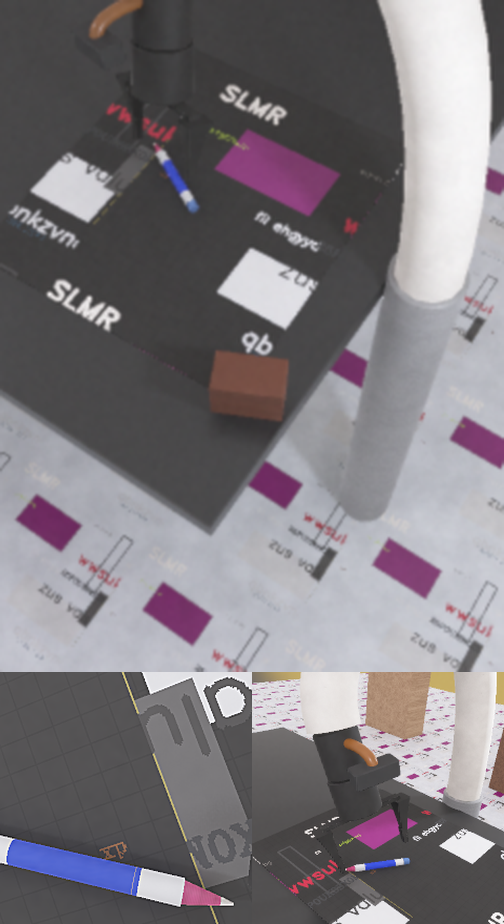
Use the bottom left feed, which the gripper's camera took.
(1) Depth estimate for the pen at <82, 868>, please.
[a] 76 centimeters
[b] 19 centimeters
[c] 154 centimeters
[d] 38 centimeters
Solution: b
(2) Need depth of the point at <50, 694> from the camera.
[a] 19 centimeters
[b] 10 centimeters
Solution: a
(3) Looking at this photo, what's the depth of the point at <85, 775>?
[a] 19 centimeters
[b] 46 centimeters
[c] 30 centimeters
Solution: a
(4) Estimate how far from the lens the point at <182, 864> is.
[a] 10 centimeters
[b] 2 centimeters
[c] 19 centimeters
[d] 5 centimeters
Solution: c
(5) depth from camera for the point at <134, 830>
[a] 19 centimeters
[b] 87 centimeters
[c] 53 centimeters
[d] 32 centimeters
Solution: a
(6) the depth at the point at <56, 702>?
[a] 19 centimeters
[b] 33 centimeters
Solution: a
